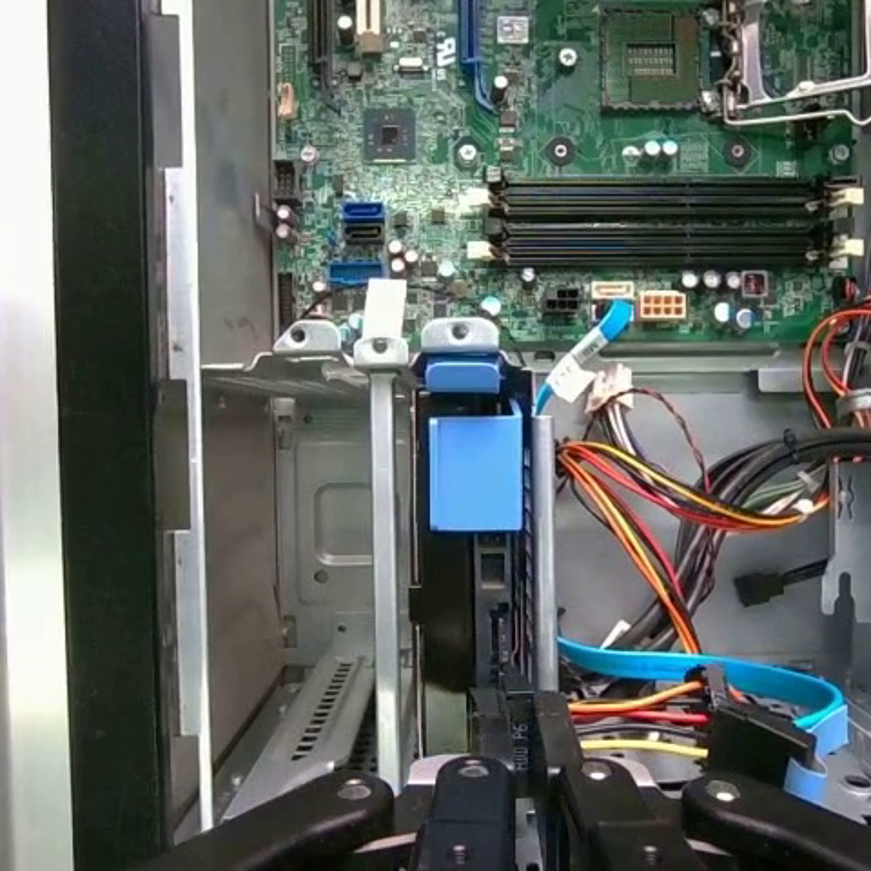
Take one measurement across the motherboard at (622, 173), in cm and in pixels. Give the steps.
Physical span: about 24.5 cm
Endpoints: (274, 173), (851, 173)
Apparent span = 851 - 274 = 577 px
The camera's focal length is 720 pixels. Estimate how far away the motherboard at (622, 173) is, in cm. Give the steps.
Distance from the camera = focal length * physical span / apparent span = 720 * 24.5 / 577 = 30.6 cm
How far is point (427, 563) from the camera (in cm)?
16.9
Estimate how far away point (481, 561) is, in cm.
17.0
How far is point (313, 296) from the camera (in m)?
0.301
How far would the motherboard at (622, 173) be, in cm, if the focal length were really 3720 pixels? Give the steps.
Distance from the camera = focal length * physical span / apparent span = 3720 * 24.5 / 577 = 158.0 cm
